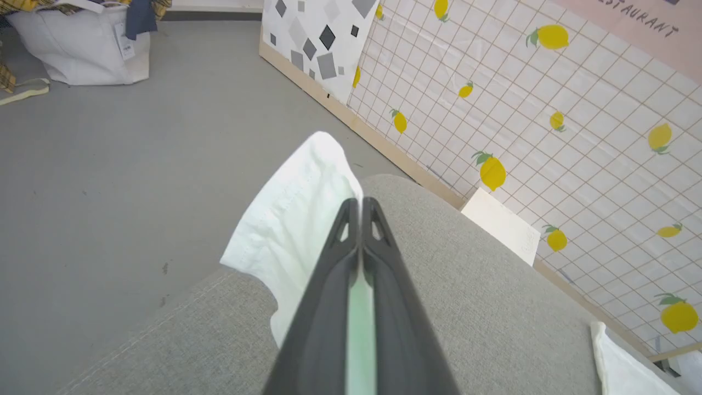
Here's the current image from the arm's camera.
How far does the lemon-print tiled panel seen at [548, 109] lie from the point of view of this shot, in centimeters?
Maybe 66.9 centimeters.
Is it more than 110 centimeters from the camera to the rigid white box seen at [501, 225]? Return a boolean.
False
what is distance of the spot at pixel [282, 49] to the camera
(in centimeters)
Its depth is about 119.6 centimeters.
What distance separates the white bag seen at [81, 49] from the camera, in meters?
0.785 meters from the camera.
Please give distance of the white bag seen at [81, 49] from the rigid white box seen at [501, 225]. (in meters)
Approximately 1.362 meters.
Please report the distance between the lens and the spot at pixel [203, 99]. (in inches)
39.5 inches.
